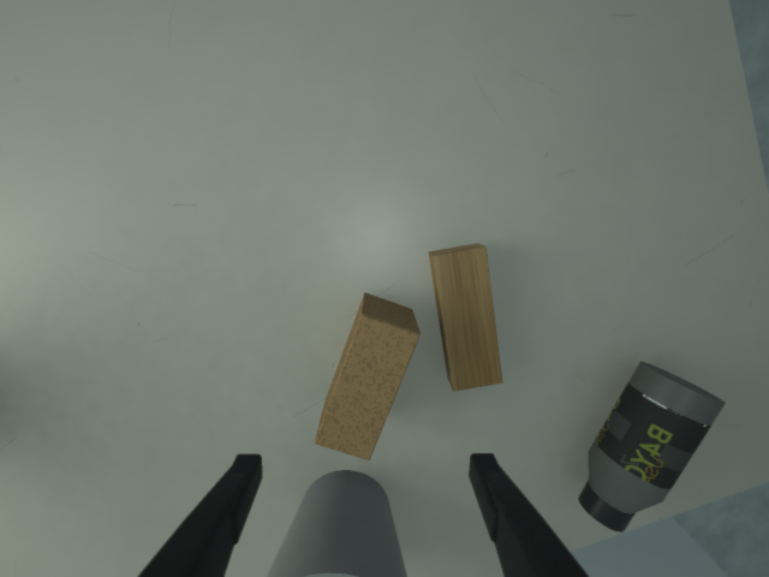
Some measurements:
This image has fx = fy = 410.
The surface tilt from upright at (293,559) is 9 degrees.
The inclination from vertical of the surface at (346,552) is 8 degrees.
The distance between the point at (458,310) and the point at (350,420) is 3.4in.
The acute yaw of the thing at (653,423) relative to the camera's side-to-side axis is 67 degrees.
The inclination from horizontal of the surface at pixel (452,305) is 0 degrees.
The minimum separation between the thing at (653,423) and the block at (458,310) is 3.0in.
